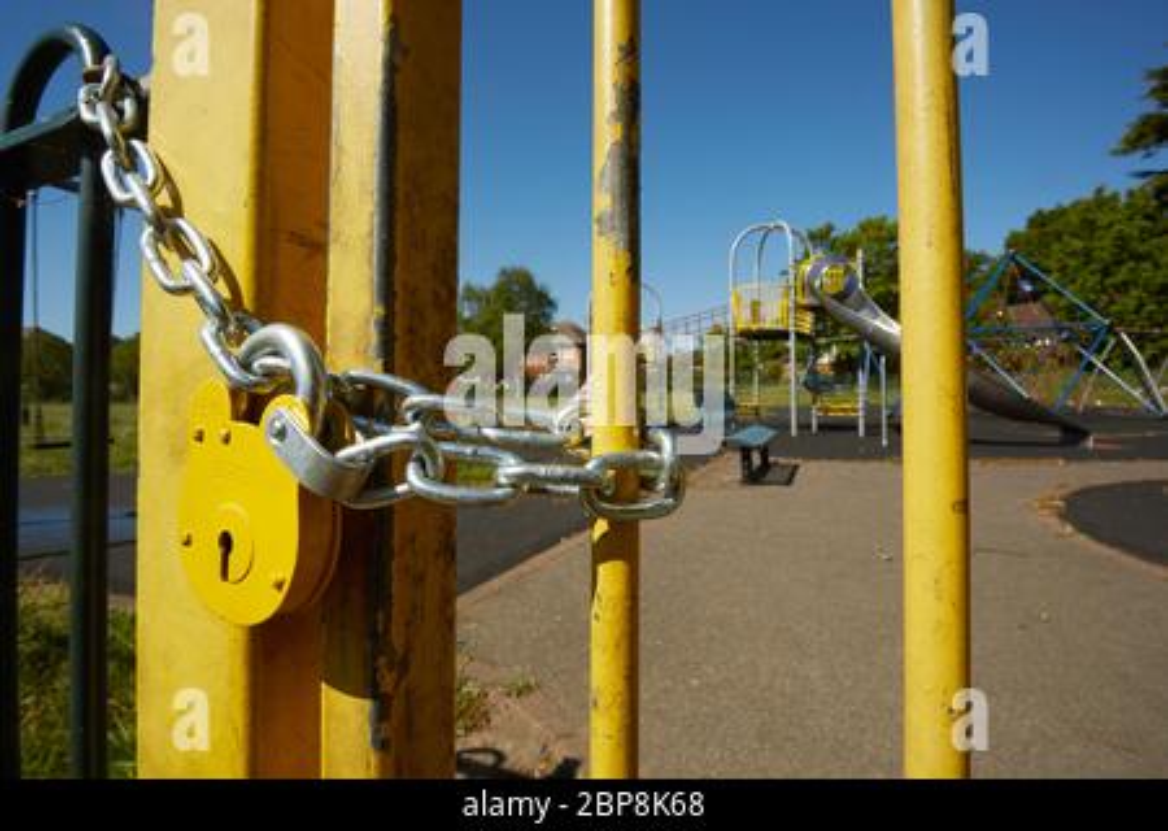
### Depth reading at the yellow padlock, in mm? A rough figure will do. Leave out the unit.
391

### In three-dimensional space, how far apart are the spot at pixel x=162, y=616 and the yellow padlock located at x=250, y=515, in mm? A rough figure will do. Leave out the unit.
99

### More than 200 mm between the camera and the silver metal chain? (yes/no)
yes

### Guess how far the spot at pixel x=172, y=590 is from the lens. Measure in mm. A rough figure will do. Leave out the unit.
433

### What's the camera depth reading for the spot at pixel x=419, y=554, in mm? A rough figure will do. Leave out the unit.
399

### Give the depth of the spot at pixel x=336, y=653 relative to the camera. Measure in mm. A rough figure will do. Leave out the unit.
395

